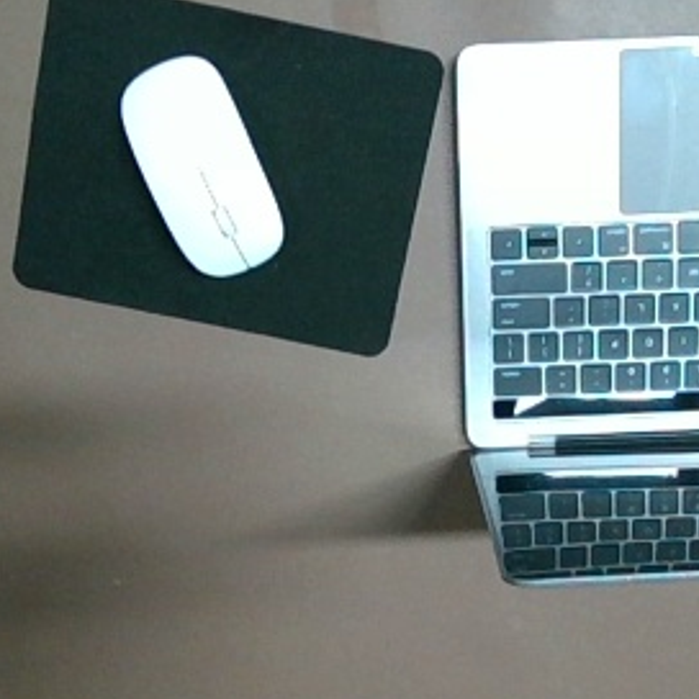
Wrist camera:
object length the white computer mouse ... 0.112m
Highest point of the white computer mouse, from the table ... 0.025m
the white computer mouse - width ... 0.057m
